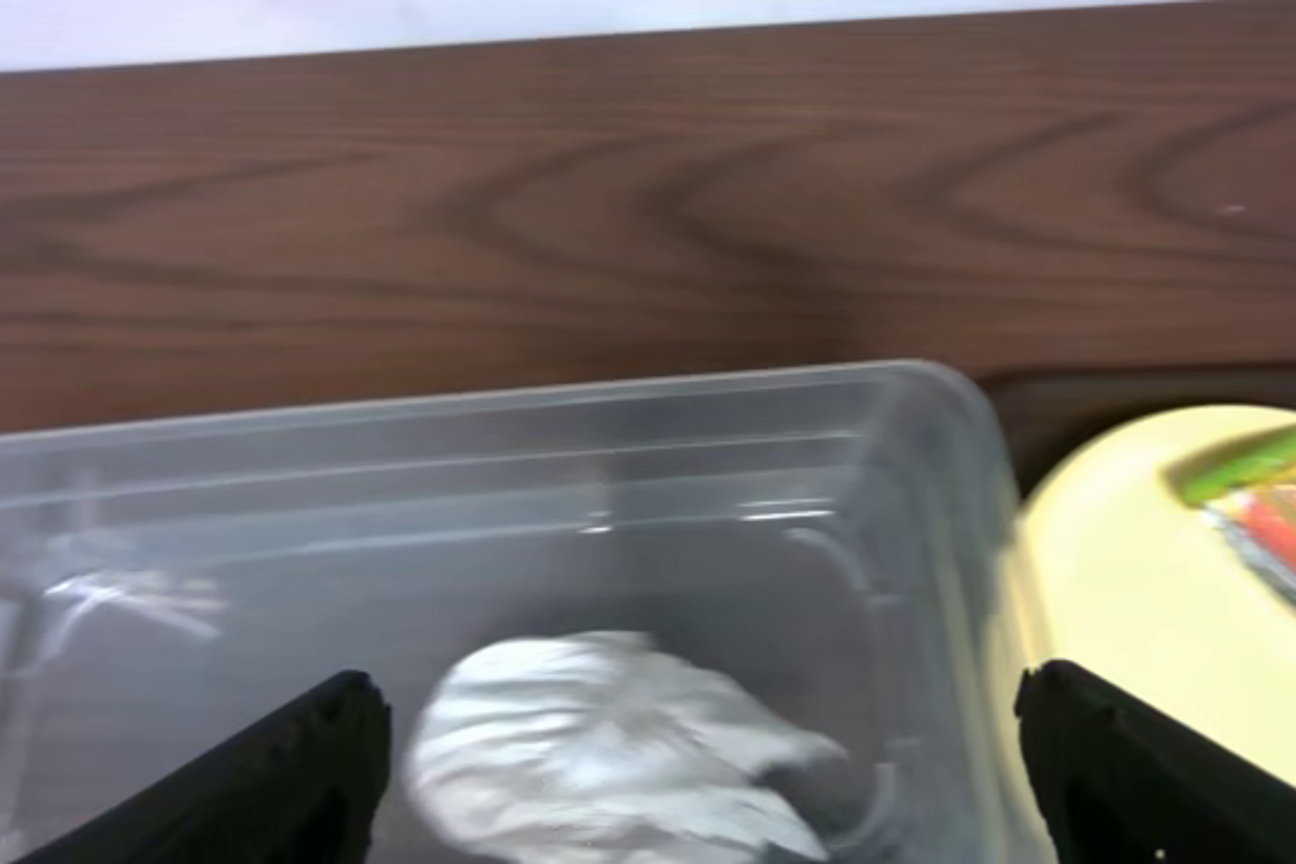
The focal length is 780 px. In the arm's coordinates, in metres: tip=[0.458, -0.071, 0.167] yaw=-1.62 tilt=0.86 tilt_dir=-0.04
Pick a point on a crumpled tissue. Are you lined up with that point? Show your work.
Crumpled tissue: pixel (608, 745)
Where the gripper would land if lowered vertically: (697, 740)
Offset right in the picture ≈ -0.026 m
Offset up in the picture ≈ -0.002 m
Picture right, in the arm's axes = (cos(yaw), sin(yaw)) = (cos(-1.62), sin(-1.62)) = (-0.049, -0.999)
Picture up, in the arm's axes = (-sin(yaw), cos(yaw)) = (0.999, -0.049)
Move = offset right × picture right + offset up × picture up = -0.026 × (-0.049, -0.999) + (-0.002) × (0.999, -0.049) = (-0.001, 0.026) m
Goal = tip + move = (0.458, -0.071) + (-0.001, 0.026) = (0.457, -0.045) m
Distance to move = √((-0.001)² + 0.026²) = 0.026 m
Lined up (within 0.02 m)? 0.026 ≥ 0.02, so no
